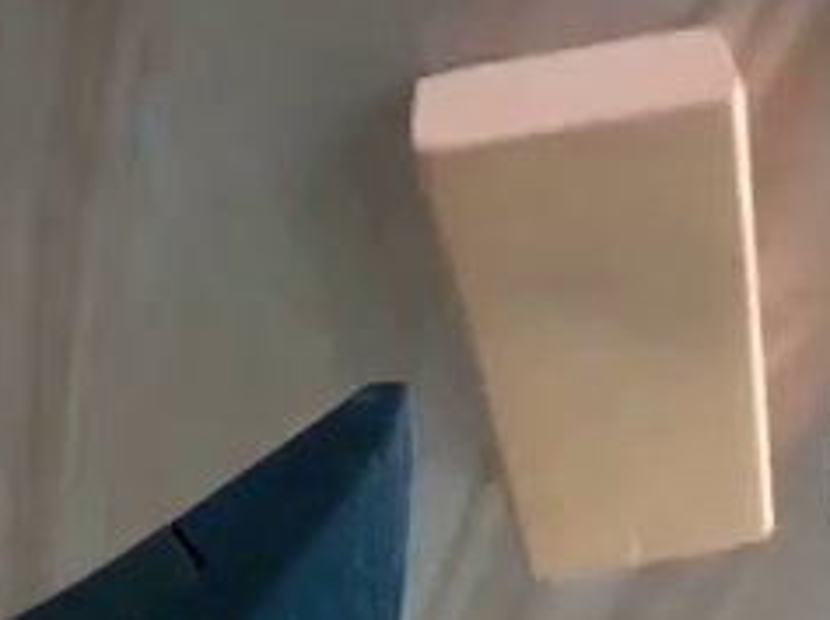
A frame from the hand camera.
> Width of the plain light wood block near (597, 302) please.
0.030 meters
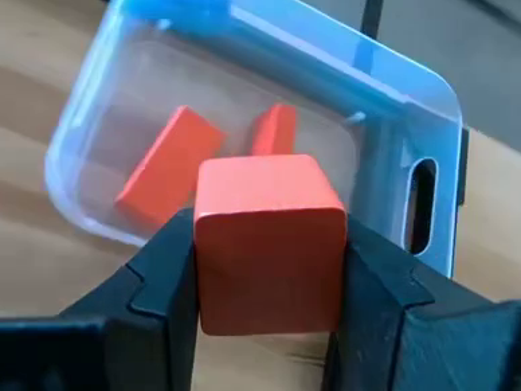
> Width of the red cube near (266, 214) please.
0.029 meters
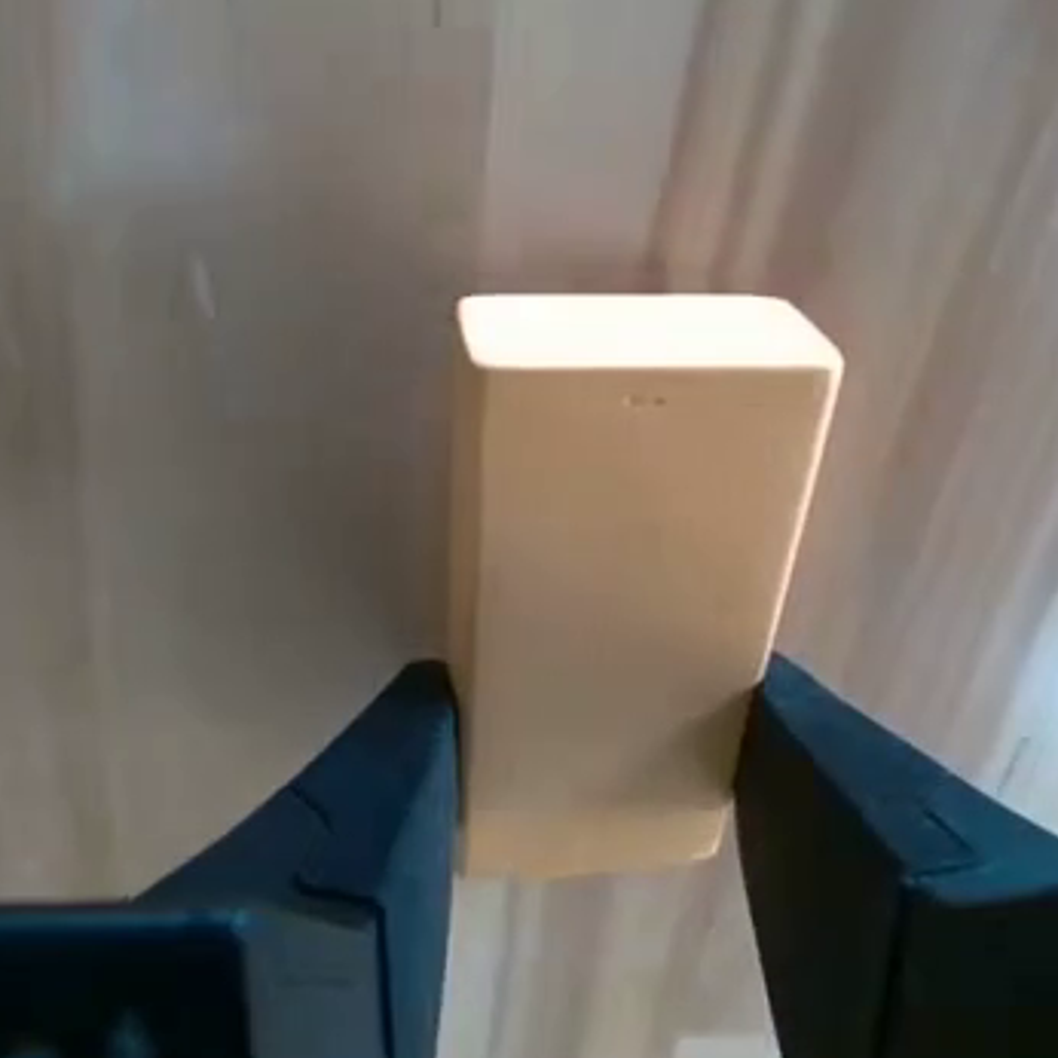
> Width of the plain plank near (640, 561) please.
0.030 meters
